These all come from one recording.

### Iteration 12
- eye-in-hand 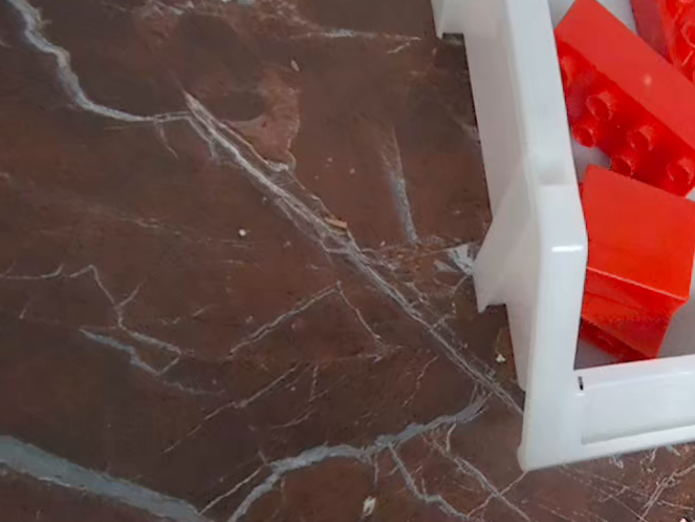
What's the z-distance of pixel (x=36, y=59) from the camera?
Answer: 252 mm

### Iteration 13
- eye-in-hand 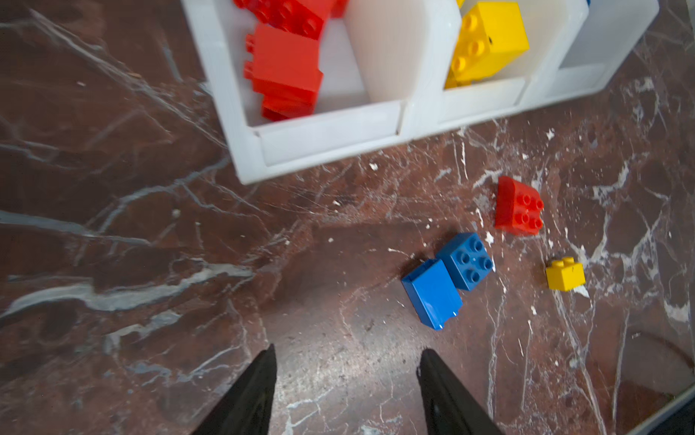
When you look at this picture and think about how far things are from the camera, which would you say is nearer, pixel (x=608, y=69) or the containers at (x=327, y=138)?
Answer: the containers at (x=327, y=138)
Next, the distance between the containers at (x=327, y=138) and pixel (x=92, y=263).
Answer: 145 mm
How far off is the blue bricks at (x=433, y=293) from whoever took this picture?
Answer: 191 mm

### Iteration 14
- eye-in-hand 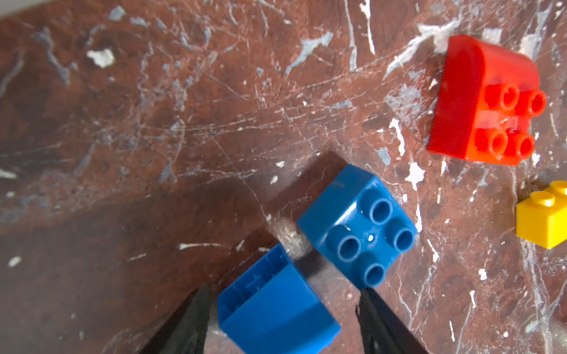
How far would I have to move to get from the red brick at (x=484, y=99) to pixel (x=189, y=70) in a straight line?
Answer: 108 mm
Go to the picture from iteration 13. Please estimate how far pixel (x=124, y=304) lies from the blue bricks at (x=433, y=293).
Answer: 196 mm
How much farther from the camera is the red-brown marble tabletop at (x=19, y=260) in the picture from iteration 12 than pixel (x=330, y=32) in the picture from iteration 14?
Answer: 142 mm
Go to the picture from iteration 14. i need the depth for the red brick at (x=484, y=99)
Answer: 94 mm
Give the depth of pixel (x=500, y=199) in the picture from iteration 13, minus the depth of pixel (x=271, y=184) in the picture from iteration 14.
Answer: 140 mm
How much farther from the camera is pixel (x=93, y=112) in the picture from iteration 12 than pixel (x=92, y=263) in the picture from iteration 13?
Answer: 107 mm
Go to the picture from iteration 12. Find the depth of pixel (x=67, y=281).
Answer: 230 mm
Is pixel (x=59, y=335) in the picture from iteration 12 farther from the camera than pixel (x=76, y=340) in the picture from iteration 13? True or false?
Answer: true
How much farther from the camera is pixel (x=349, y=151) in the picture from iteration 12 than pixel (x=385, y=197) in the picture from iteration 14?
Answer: 156 mm
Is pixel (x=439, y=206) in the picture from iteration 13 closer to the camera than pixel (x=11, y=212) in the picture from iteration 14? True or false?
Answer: false
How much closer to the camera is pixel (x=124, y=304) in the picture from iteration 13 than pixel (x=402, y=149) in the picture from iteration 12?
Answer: 103 mm
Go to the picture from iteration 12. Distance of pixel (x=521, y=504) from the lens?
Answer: 207 mm
